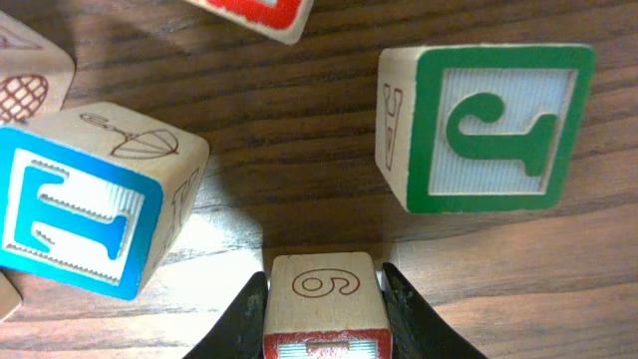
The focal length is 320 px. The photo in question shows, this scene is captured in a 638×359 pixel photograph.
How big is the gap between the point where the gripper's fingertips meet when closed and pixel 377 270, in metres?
0.022

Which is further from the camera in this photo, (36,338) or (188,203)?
(36,338)

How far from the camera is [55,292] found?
0.103 metres

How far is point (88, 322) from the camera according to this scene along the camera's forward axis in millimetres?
107

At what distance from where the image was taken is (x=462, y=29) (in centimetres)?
7.9

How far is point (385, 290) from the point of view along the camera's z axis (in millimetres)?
84

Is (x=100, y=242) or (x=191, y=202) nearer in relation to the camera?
(x=100, y=242)

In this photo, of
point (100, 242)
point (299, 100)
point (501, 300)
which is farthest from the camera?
point (501, 300)

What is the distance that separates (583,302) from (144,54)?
0.155 meters

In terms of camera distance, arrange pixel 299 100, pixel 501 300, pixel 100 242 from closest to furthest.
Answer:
pixel 100 242
pixel 299 100
pixel 501 300

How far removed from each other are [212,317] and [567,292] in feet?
0.393

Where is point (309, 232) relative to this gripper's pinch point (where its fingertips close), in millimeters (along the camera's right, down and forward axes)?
(-2, -18, 3)

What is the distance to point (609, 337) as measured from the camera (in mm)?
115

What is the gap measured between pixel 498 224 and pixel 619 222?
0.124ft

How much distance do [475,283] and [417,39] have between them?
79 mm

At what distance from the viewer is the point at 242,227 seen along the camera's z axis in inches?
3.79

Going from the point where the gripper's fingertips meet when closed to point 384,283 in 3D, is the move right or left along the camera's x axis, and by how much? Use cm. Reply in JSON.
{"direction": "right", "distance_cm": 1.8}

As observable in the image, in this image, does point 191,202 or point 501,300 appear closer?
point 191,202

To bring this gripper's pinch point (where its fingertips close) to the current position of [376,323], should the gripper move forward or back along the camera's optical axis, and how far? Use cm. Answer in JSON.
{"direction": "back", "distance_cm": 2.2}

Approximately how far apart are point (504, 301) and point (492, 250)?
0.072ft

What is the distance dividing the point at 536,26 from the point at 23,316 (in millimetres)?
174

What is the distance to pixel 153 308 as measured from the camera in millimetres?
106

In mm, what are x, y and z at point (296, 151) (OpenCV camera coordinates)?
(-5, -7, 88)

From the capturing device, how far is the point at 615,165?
92mm

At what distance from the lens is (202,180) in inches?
3.57

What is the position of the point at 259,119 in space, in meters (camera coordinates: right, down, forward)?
(-0.015, -0.015, 0.085)

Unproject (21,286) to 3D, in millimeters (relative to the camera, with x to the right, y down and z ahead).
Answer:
(-93, 34, 101)
